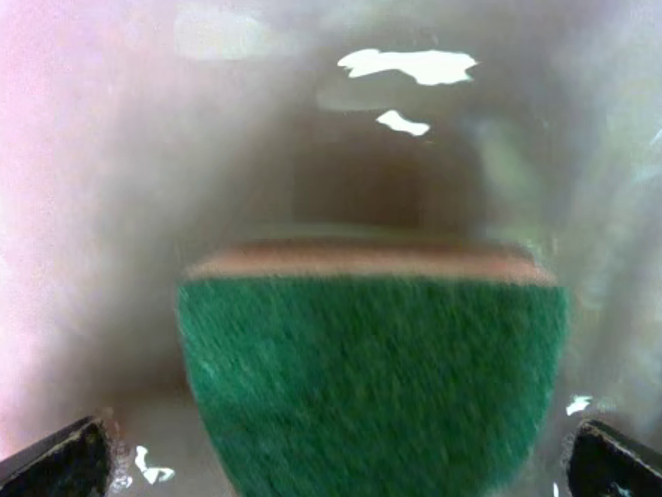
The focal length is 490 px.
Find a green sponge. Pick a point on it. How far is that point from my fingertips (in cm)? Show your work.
Where the fingertips would meet: pixel (336, 446), depth ≈ 9.5 cm
Green sponge: pixel (370, 379), depth ≈ 6.8 cm
Forward = object depth - fingertip depth = 6.8 - 9.5 = -2.7 cm
Right of the fingertips ≈ 0.5 cm
Down from the fingertips ≈ -1.9 cm
Straight-line distance = √(forward² + right² + down²) = √((-2.7)² + 0.5² + (-1.9)²) = 3.3 cm
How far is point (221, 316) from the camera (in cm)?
6.8
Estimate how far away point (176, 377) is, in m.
0.096
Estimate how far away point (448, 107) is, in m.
0.087
